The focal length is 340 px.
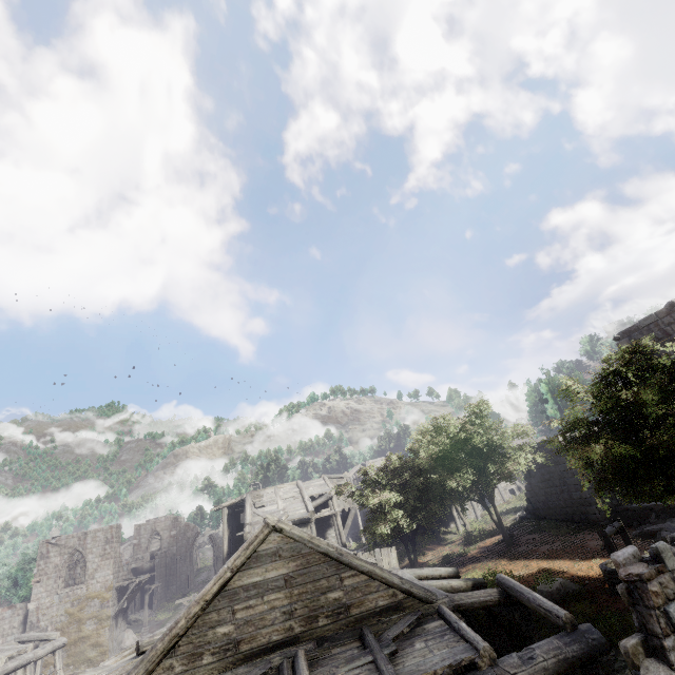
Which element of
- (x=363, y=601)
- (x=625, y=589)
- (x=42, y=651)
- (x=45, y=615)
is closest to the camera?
(x=625, y=589)

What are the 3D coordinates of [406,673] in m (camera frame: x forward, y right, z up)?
(7.50, 1.53, -7.46)

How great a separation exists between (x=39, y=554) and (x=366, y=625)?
3631cm

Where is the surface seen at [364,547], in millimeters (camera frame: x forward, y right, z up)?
(43438, 3461, -27081)

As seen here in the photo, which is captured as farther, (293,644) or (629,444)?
(629,444)

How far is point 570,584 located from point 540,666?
748 centimetres

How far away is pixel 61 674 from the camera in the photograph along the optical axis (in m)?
20.7

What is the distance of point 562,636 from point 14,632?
4217 centimetres

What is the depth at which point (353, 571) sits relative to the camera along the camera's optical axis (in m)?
9.87

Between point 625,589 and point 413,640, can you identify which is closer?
point 625,589

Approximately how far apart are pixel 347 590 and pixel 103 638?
32983mm

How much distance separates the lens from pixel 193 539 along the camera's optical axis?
174 ft

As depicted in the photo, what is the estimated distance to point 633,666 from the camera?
21.7 ft

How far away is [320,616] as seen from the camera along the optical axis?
929 cm

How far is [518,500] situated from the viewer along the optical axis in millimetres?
31797

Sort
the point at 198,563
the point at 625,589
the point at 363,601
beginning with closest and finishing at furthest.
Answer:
the point at 625,589
the point at 363,601
the point at 198,563

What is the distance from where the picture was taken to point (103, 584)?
30.2m

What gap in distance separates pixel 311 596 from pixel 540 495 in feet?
68.8

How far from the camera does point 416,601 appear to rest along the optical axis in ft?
32.0

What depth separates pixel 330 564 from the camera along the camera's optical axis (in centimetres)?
985

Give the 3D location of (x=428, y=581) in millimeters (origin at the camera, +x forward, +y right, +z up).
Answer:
(12078, 3265, -8738)

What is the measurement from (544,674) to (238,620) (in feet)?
24.3

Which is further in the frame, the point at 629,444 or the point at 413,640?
the point at 629,444
